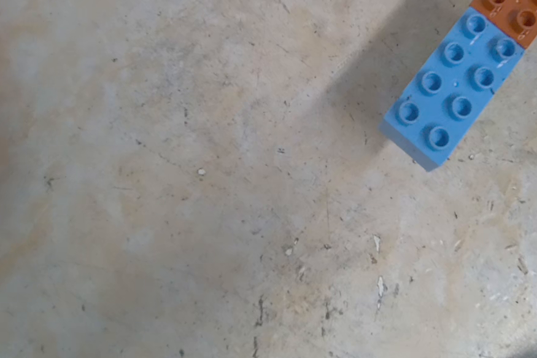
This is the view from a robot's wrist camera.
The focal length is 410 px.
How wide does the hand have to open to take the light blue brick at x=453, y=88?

31 millimetres.

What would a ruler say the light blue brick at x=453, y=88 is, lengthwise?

66 millimetres.

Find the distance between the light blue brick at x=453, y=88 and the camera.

176 millimetres.

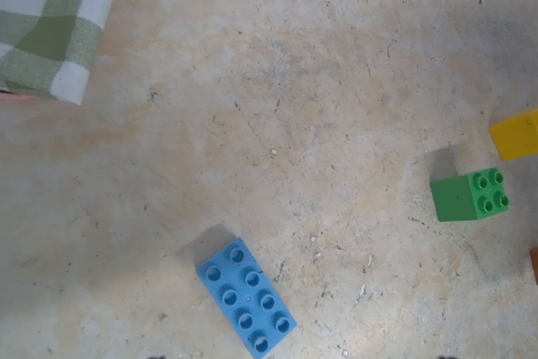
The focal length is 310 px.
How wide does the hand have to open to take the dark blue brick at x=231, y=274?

31 millimetres.

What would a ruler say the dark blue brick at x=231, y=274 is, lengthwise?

62 millimetres.

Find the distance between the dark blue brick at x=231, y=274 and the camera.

182 millimetres.

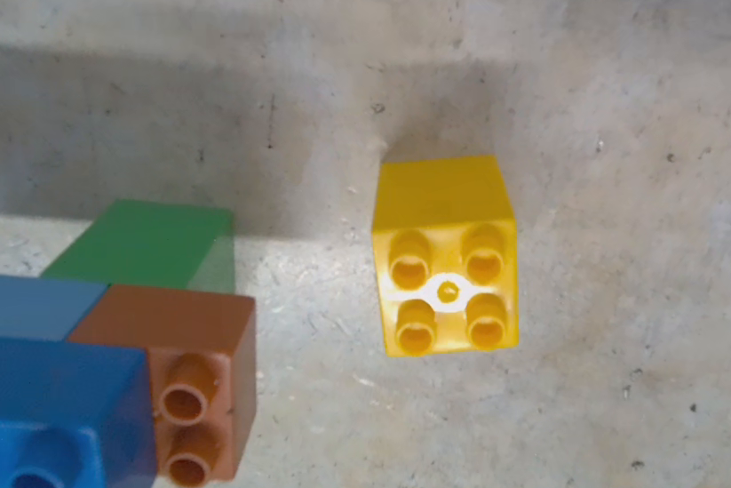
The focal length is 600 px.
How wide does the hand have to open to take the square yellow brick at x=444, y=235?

31 millimetres.

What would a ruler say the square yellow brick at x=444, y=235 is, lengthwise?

45 millimetres.

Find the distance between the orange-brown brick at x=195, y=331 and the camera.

123 millimetres.

